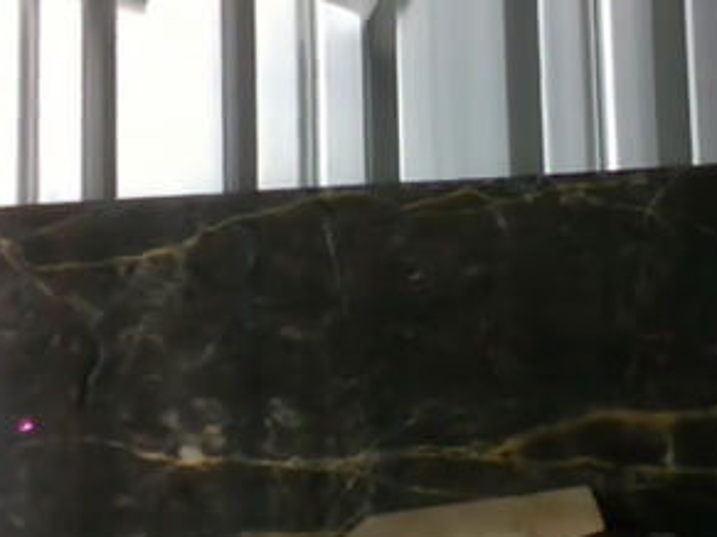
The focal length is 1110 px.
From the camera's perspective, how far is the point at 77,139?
0.32m

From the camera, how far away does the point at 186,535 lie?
11.99 inches

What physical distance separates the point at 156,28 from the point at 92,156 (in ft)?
0.13

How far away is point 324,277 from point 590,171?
0.08 meters

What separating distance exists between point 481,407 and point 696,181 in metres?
0.08

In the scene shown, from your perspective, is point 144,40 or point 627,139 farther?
point 144,40

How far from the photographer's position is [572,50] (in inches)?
11.80

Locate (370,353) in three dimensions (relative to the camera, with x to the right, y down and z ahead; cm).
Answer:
(0.3, 2.3, 30.1)

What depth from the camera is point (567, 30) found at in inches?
11.82

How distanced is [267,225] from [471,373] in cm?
6.9

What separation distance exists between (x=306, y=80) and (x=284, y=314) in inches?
2.58

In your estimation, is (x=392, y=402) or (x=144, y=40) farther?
(x=144, y=40)

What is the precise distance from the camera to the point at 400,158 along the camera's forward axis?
30.5 centimetres

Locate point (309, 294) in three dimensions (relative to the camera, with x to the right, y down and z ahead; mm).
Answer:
(-13, 7, 305)

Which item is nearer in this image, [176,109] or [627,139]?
[627,139]

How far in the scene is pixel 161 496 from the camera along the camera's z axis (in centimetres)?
30.7

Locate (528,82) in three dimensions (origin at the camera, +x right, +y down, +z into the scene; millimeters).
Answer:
(47, -51, 301)

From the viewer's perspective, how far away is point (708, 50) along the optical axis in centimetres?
29.4

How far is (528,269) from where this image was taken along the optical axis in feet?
0.97

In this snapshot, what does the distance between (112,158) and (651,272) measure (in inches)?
6.00

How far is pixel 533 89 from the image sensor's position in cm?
30.0
